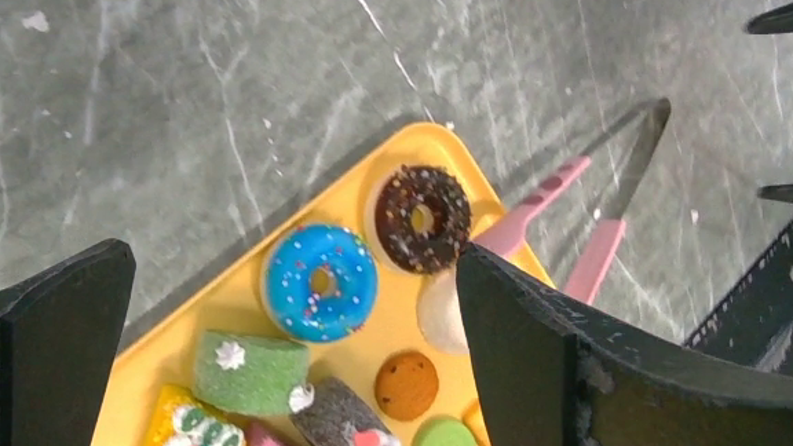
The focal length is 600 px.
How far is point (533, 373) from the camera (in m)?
0.10
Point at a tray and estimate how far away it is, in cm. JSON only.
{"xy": [152, 364], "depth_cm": 31.9}
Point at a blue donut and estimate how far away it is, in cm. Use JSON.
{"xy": [318, 318], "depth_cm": 32.3}
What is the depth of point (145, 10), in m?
0.34
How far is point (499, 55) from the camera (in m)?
0.42
